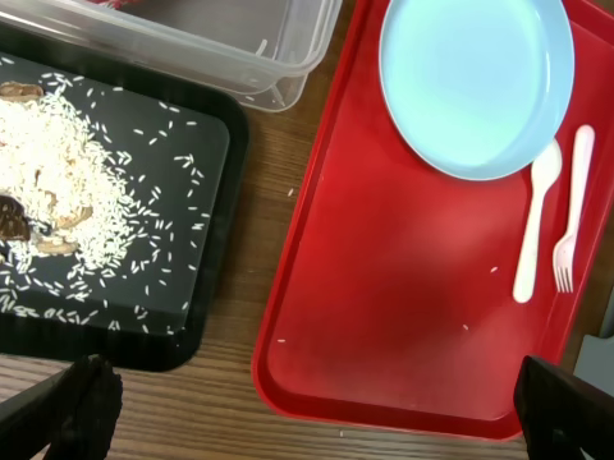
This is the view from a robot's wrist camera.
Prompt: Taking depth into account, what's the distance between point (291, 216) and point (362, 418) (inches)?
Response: 7.3 in

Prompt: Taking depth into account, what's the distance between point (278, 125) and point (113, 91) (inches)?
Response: 4.5 in

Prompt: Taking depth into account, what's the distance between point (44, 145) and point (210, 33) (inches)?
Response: 5.2 in

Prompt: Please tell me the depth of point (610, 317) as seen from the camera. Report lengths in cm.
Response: 41.7 cm

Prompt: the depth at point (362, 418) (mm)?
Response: 355 mm

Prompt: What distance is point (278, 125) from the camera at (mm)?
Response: 312 mm

